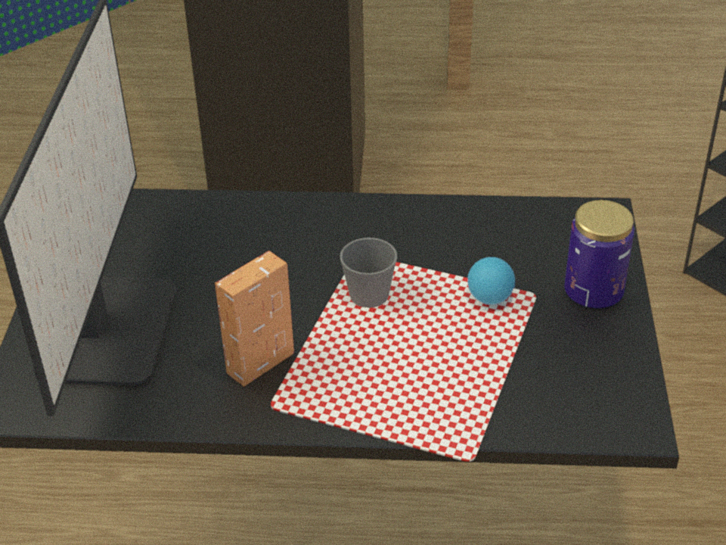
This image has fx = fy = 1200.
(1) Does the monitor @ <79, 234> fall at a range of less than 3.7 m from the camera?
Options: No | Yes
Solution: Yes
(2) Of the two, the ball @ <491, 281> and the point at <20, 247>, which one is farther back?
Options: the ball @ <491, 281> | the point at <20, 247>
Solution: the ball @ <491, 281>
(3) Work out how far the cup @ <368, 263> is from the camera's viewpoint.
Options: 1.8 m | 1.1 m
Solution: 1.8 m
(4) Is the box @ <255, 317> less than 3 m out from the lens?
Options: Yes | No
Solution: Yes
